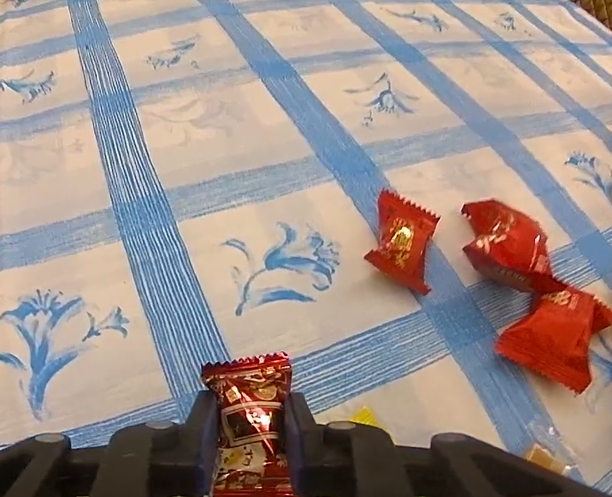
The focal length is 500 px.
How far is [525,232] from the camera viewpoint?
0.735 feet

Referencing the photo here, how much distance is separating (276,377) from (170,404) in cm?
5.6

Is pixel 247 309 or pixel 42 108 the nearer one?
pixel 247 309

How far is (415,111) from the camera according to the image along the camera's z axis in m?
0.333

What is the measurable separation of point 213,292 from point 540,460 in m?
0.160

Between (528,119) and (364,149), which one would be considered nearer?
(364,149)

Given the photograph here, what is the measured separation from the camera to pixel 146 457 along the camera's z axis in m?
0.082

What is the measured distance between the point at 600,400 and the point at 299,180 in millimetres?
195

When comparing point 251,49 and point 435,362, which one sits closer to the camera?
point 435,362

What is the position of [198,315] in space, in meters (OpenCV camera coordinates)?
(-0.047, 0.029, 0.215)

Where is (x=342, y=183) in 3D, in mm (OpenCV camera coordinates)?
(20, -36, 278)

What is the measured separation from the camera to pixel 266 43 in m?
0.377

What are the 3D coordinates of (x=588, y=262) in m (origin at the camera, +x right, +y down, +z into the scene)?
(0.166, 0.006, 0.263)

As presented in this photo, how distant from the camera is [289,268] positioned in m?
0.236

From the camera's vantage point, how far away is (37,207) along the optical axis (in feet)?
0.808

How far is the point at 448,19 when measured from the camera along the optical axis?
0.455m

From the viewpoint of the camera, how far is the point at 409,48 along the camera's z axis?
39.6cm

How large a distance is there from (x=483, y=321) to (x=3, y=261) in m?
0.238

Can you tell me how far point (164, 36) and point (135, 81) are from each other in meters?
0.074

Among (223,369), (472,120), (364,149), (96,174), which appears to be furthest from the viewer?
(472,120)

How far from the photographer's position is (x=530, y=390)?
0.207 metres

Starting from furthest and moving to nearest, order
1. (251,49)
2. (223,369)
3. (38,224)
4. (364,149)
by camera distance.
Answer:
(251,49)
(364,149)
(38,224)
(223,369)

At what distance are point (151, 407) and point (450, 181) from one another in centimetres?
20.7
